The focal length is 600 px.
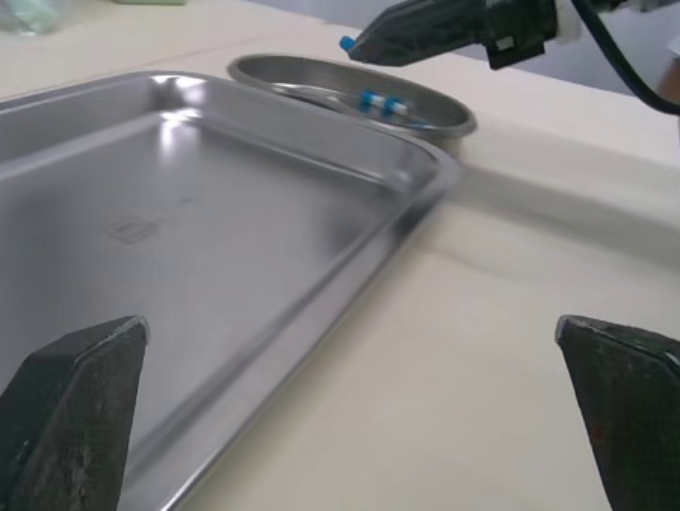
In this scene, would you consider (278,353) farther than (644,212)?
No

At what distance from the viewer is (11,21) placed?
0.50 m

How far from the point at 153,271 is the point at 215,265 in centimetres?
2.6

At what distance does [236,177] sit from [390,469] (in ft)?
0.65

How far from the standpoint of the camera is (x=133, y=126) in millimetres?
362

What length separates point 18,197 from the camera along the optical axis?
26.5cm

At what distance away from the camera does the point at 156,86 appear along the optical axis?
14.93 inches

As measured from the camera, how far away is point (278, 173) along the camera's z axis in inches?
13.18

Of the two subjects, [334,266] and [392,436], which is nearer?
[392,436]

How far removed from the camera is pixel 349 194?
1.059ft

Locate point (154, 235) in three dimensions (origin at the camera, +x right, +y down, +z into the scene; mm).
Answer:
(-81, -9, 257)

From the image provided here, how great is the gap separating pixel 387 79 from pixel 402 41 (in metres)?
0.13

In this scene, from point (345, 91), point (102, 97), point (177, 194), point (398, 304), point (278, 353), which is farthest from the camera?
point (345, 91)

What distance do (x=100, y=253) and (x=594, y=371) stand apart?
0.20 meters

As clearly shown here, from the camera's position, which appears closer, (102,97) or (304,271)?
(304,271)

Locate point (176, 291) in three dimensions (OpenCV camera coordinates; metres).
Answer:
(-0.063, 0.014, 0.225)

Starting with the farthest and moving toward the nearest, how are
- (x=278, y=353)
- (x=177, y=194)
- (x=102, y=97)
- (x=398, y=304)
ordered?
(x=102, y=97)
(x=177, y=194)
(x=398, y=304)
(x=278, y=353)

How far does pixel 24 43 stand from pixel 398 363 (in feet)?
1.47

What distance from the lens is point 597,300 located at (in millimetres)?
270

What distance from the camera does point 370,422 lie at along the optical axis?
183 millimetres

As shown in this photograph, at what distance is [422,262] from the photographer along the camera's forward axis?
27.3 centimetres

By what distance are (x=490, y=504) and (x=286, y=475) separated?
0.187ft

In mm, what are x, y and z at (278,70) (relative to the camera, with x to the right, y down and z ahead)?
(-48, -144, 467)
